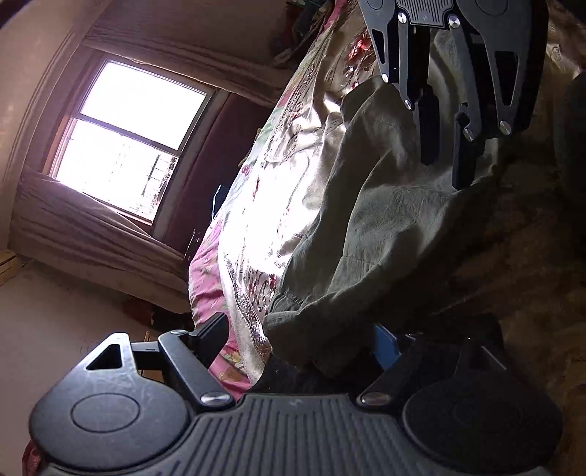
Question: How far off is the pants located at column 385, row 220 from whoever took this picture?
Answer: 7.0 inches

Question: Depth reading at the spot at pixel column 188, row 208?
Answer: 80.6 inches

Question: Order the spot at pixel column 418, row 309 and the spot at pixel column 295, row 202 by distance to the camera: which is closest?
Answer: the spot at pixel column 418, row 309

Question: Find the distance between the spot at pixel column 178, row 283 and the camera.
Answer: 81.1 inches

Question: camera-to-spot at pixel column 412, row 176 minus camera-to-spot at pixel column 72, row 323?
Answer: -50.9 inches

